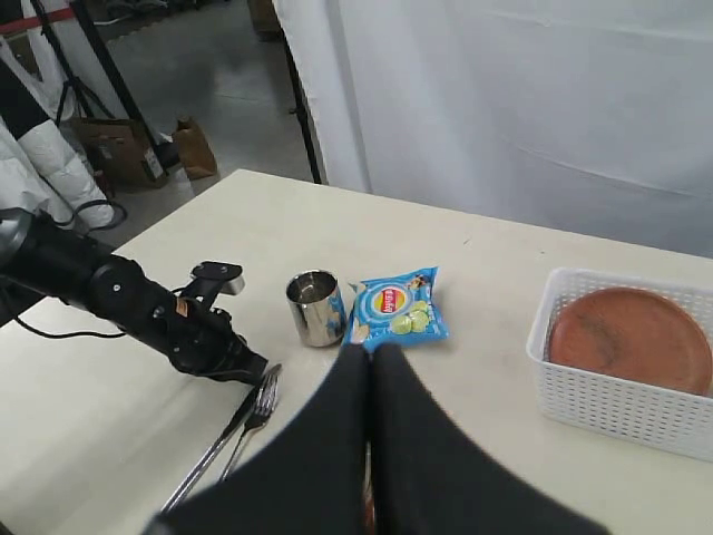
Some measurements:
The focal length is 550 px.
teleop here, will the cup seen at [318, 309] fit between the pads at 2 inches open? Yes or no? No
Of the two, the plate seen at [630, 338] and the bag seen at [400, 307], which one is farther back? The bag lies farther out.
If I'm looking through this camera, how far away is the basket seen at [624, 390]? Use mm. Close to 486 millimeters.
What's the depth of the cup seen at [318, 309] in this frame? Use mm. I'd estimate 667 millimeters.
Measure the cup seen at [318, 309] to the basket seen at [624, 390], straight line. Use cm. Just about 33.8 centimeters.
